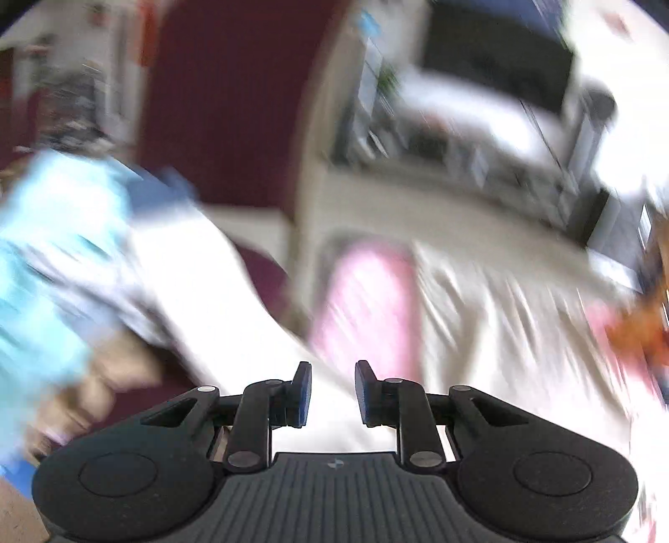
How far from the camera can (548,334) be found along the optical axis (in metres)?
0.426

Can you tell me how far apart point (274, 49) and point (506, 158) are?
2188mm

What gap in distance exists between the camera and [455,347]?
383 millimetres

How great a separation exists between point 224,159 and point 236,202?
0.065 meters

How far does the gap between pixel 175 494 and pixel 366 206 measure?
1.709 metres

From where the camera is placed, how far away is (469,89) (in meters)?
1.681

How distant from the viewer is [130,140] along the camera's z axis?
0.389m

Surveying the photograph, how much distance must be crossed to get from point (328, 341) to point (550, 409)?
0.304m

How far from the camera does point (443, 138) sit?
1888 millimetres

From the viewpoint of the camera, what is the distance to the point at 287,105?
0.337 meters

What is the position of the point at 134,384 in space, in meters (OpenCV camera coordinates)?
(-0.170, 0.075, 0.213)

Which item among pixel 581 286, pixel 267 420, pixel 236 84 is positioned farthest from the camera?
pixel 581 286

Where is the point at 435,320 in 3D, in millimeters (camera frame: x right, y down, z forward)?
(135, 36, 416)

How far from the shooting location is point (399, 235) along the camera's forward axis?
4.705 ft

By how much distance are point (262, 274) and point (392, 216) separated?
133.9 cm

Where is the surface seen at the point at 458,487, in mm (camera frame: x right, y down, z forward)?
(24, 38, 50)

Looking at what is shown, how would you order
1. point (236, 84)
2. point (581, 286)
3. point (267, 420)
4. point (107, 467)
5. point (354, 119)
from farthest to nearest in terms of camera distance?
point (354, 119)
point (581, 286)
point (236, 84)
point (267, 420)
point (107, 467)

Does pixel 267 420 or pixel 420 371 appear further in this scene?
pixel 420 371

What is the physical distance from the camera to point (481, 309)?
1.487 ft

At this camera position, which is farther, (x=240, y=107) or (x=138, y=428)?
(x=240, y=107)

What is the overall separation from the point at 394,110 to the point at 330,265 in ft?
6.158

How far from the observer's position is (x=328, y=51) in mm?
297

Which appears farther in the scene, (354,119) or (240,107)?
(354,119)
